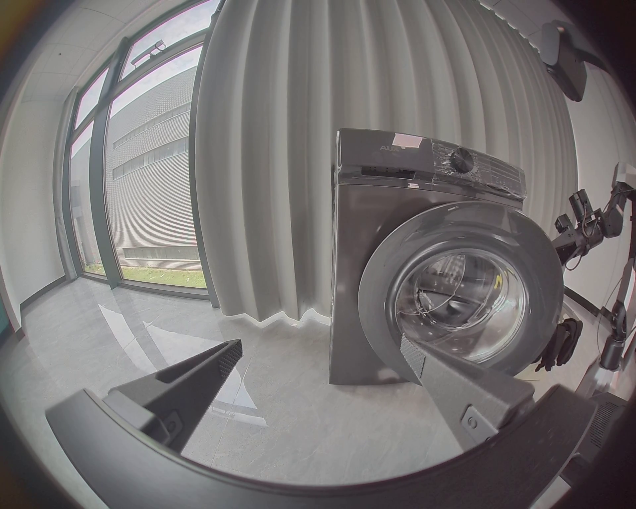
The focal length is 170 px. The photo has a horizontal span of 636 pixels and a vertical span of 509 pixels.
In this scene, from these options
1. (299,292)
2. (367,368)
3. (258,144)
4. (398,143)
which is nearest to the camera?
(398,143)

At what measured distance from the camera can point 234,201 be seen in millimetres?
747

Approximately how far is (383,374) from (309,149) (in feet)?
3.20

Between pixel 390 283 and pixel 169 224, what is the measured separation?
4.934 ft

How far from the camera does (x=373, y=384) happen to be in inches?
22.07

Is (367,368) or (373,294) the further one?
(367,368)

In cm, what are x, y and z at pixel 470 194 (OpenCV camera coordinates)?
(37.1, -14.5, 31.8)

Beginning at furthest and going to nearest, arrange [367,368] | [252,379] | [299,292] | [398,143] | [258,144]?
[299,292]
[258,144]
[252,379]
[367,368]
[398,143]

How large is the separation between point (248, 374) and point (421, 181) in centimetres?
90.7

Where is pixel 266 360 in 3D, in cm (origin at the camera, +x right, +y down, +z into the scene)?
(-23.7, 49.1, 70.0)

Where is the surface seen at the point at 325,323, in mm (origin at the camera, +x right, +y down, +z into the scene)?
(47, 398, 956)

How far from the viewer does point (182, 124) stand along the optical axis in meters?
0.78

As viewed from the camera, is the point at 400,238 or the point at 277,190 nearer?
the point at 400,238

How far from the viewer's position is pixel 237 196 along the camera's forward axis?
72.4 cm

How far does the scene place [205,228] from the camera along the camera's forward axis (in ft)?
2.55

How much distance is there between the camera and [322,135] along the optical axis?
654mm

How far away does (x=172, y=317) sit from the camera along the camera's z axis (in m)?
0.91

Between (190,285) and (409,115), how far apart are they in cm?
187.8

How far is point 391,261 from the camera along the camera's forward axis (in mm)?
364

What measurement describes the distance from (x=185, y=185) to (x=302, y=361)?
1270 millimetres

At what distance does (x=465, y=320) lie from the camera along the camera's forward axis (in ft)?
1.33

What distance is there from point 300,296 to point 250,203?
538mm

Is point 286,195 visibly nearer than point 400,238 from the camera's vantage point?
No
